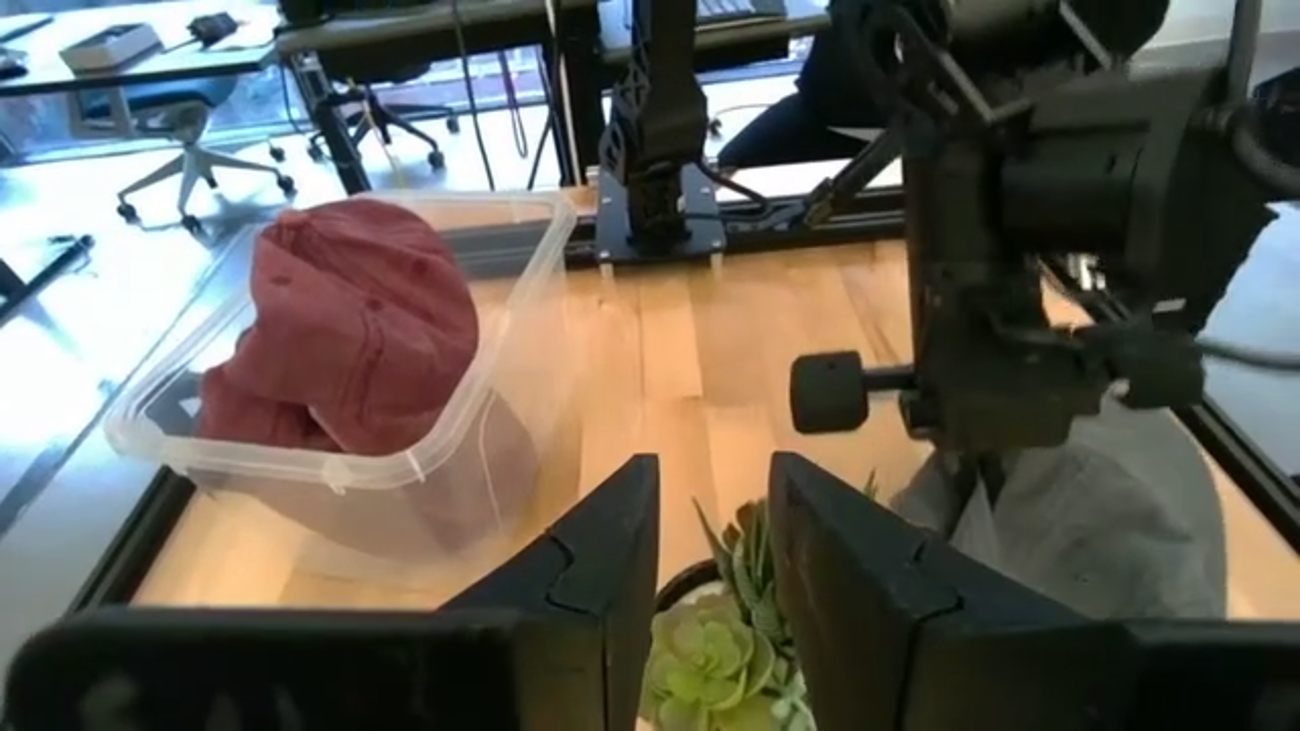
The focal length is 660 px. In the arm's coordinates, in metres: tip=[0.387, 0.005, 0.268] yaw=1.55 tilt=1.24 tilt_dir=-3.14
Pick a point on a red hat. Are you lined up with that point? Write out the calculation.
Red hat: pixel (358, 323)
Spot straight below the gripper: below the picture
Offset right in the picture ~ -0.171 m
Offset up in the picture ~ 0.202 m
Picture right, in the arm's axes = (cos(yaw), sin(yaw)) = (cos(1.55), sin(1.55)) = (0.021, 1.000)
Picture up, in the arm's axes = (-sin(yaw), cos(yaw)) = (-1.000, 0.021)
Move = offset right * picture right + offset up * picture up = -0.171 * (0.021, 1.000) + 0.202 * (-1.000, 0.021) = (-0.206, -0.167) m
Target = tip + move = (0.387, 0.005) + (-0.206, -0.167) = (0.181, -0.162) m
Distance to move = sqrt((-0.206)**2 + (-0.167)**2) = 0.265 m
Lined up (within 0.02 m)? 0.265 >= 0.02, so no
